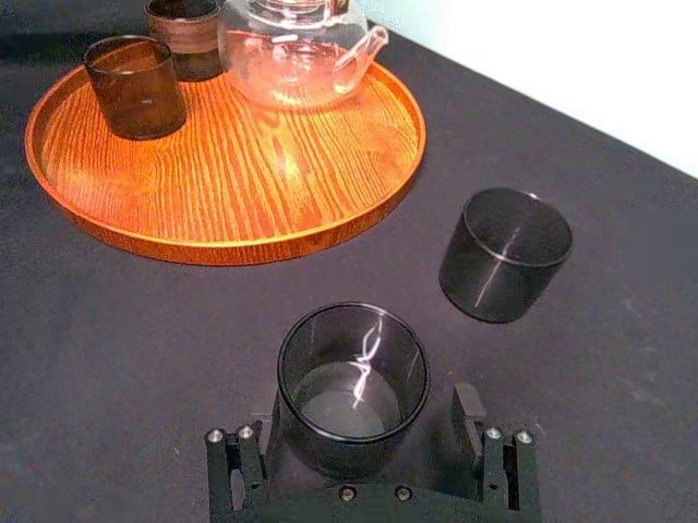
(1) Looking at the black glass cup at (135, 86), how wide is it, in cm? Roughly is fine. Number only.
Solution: 6
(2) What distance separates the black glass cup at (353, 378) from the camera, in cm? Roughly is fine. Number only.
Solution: 23
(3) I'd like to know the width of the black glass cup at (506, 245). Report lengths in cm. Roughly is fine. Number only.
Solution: 6
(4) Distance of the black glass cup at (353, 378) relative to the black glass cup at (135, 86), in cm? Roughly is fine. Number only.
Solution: 27
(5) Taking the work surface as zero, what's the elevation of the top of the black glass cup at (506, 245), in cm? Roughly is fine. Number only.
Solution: 6
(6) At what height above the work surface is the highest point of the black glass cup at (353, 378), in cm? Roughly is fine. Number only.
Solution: 5
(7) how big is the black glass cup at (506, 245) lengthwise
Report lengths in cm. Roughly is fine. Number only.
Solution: 8
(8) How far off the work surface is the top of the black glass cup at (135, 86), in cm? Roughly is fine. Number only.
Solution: 6
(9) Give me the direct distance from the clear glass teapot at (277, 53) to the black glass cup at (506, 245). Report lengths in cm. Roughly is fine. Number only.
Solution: 25
